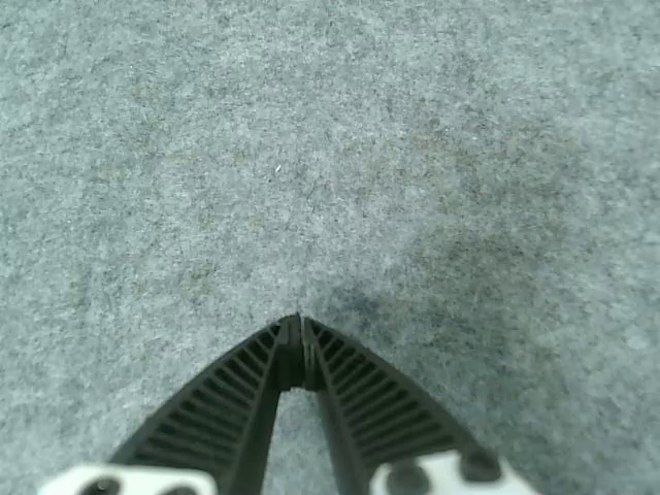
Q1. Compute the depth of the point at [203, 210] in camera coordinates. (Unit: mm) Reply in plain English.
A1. From the viewpoint of this photo, the point at [203, 210] is 178 mm away.

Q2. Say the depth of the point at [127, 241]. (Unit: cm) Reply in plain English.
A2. Measured from the camera, the point at [127, 241] is 17.6 cm away.

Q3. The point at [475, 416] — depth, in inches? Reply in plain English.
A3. Seen from the camera, the point at [475, 416] lies at a depth of 5.8 in.

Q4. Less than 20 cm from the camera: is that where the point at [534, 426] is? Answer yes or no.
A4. yes

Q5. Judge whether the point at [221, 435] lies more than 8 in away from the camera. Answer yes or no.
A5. no

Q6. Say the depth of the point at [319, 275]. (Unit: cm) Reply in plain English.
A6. The point at [319, 275] is at a depth of 16.7 cm.

